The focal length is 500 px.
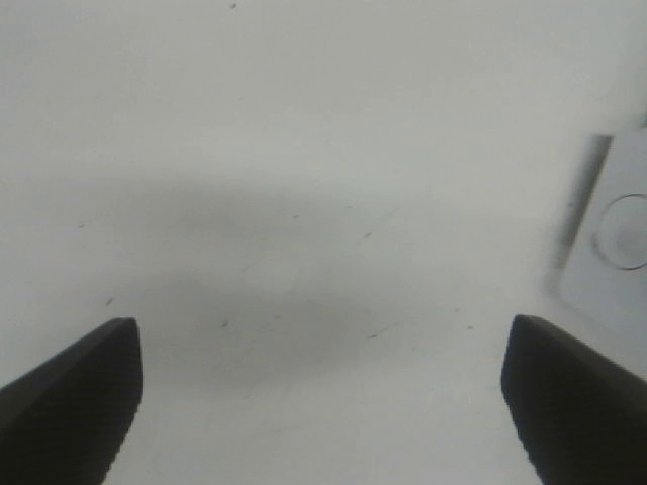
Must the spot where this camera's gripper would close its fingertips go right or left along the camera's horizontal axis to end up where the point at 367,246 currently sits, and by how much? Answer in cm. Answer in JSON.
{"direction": "right", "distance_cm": 2.3}

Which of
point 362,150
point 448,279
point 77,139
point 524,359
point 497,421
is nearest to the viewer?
point 524,359

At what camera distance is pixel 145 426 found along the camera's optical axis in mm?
256

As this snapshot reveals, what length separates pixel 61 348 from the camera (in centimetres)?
23.1

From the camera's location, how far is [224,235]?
237 mm

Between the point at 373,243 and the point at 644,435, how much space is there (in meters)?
0.19

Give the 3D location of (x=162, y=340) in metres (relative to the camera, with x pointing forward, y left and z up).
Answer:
(0.244, 0.077, -0.056)

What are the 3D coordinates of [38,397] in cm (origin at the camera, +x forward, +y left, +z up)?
(8.2, 4.5, -2.8)

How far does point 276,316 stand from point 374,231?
2.62 inches

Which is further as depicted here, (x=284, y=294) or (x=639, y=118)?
(x=639, y=118)

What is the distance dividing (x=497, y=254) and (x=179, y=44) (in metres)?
0.20

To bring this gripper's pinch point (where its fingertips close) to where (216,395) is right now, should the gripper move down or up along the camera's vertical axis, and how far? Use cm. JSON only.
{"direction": "down", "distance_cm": 5.8}

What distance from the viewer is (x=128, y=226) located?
0.22 meters

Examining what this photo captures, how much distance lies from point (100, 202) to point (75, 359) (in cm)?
13.6

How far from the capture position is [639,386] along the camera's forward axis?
0.09 meters

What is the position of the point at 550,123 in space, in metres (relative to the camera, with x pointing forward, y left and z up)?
(0.270, -0.121, 0.053)

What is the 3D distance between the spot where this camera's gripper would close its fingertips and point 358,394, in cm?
18.5

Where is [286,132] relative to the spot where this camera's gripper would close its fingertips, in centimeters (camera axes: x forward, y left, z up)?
(10.9, 1.7, 7.2)

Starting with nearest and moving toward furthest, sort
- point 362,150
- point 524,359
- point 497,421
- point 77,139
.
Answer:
point 524,359 < point 77,139 < point 362,150 < point 497,421

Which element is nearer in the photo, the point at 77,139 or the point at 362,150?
the point at 77,139

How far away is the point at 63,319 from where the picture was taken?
227 mm

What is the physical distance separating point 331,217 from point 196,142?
74mm

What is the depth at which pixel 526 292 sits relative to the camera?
0.996ft

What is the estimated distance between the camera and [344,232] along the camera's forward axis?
0.25 metres

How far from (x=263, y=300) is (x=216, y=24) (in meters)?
0.13

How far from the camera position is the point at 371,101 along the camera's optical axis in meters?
0.24

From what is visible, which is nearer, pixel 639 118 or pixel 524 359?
pixel 524 359
